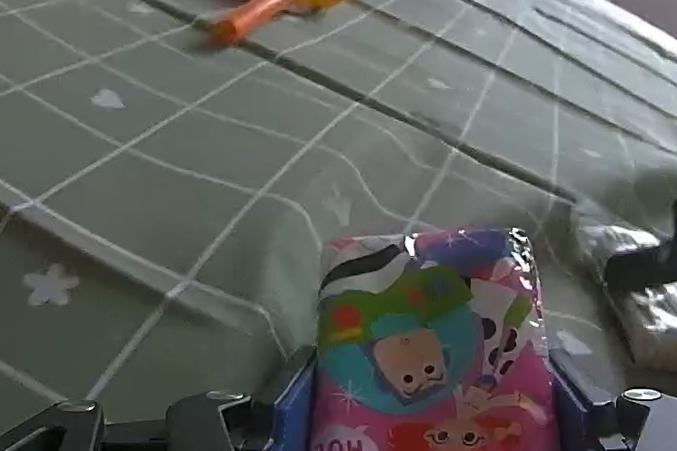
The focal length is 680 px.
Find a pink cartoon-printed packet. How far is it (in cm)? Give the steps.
Position in the image: (434, 401)
Opposite edges: (316, 386), (552, 389)
Span in the image = sqrt((552 - 316)^2 + (389 - 386)^2) = 236 px
Physical span: about 4.3 cm
Distance from the camera = focal length * physical span / span in the image = 680 * 4.3 / 236 = 12.4 cm
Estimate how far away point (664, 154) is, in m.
0.467
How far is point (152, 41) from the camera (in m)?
0.287
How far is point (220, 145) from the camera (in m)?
0.238
